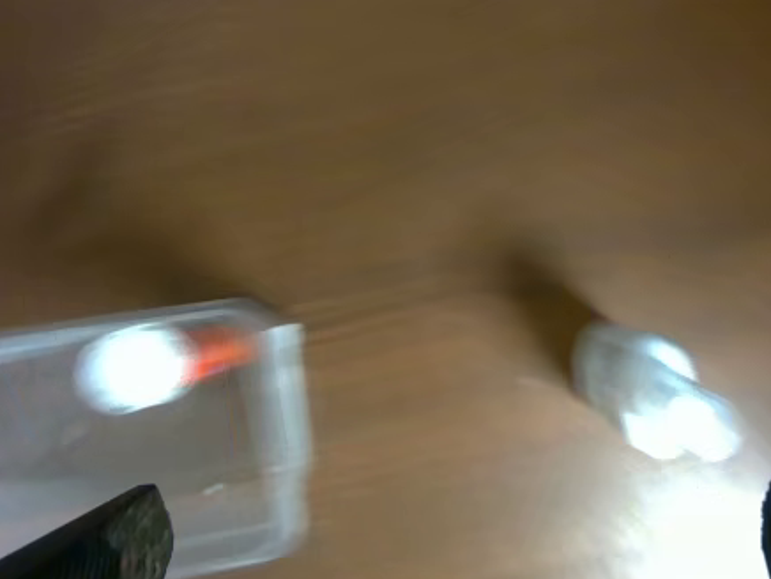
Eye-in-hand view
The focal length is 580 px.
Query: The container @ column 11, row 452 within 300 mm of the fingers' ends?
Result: nope
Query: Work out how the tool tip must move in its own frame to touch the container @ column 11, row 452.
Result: left: 286 mm / down: 171 mm / forward: 227 mm
